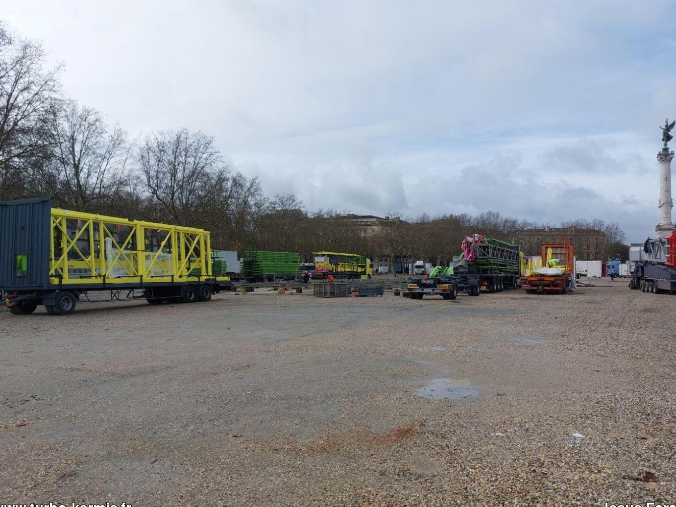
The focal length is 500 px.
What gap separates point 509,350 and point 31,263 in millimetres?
15102

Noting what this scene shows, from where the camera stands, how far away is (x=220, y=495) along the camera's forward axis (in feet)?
11.8

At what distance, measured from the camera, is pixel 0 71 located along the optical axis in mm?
26609

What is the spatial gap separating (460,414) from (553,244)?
30.6 m

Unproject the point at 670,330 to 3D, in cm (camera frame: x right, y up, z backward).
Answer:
(842, -195, -1266)

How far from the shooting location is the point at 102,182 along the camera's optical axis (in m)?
41.7

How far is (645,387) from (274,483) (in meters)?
5.29

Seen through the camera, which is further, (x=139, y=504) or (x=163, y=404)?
(x=163, y=404)

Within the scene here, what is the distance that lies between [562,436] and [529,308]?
15664 mm

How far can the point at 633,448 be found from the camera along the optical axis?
169 inches

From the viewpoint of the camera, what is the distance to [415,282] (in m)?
24.9

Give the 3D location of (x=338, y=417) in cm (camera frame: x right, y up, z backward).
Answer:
(1, -173, -529)

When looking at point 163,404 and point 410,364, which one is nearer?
point 163,404

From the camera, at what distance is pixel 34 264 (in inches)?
649

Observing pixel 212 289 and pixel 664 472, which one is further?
pixel 212 289

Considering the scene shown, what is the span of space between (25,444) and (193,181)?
4688cm

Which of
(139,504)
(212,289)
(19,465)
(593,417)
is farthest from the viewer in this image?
(212,289)

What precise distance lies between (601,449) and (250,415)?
11.2 ft

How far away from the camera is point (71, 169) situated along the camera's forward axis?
3948cm

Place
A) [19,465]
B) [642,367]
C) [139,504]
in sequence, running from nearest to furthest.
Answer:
[139,504] → [19,465] → [642,367]

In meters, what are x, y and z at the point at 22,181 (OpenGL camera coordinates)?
(-17.34, 3.96, -27.73)

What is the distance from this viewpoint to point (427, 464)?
4046 mm

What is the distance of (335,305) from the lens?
69.5ft
